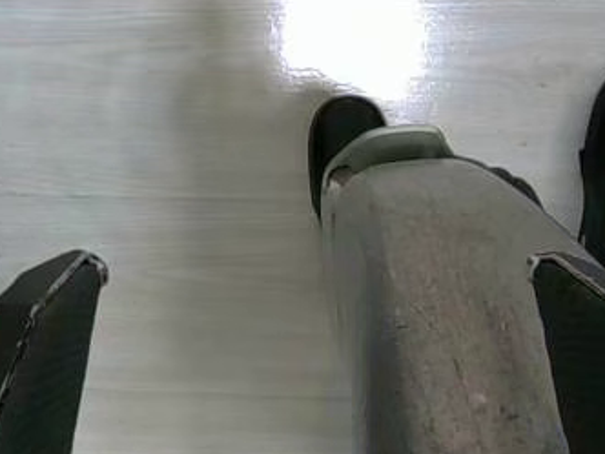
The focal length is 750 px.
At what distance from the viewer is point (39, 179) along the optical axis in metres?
0.649

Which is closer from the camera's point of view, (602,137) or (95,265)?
(95,265)

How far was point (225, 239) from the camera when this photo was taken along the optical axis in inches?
26.16

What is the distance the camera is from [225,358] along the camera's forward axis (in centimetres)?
69.3

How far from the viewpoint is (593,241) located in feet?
2.113

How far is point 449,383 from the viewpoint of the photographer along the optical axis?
0.139 metres

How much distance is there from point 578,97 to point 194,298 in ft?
1.244

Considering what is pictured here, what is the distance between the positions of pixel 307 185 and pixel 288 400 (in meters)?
0.204

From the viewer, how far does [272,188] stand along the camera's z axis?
65.4cm

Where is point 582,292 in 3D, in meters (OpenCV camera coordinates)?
(0.036, 0.008, 0.099)

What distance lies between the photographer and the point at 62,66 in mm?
625

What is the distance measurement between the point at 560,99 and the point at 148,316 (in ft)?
1.347

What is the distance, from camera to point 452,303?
158mm

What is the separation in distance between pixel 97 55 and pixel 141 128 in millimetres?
72

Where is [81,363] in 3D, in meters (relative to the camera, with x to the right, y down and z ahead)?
(-0.029, 0.018, 0.098)

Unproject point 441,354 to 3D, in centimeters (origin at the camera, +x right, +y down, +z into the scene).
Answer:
(2.7, 2.4, 14.6)

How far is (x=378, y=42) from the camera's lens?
625 millimetres

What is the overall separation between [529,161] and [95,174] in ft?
1.246

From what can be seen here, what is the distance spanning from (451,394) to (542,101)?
54.6cm
